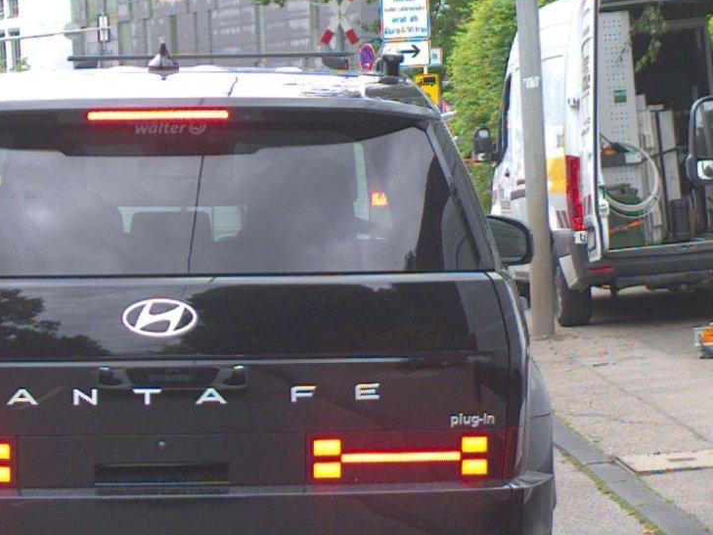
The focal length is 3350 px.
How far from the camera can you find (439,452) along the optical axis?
7460mm

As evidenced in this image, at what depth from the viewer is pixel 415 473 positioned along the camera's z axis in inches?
294

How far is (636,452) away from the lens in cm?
1642

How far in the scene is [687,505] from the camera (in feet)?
45.8

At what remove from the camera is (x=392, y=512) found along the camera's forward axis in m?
7.49

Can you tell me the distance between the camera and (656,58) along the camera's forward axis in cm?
2554

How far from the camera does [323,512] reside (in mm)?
7379

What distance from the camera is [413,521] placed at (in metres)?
7.44
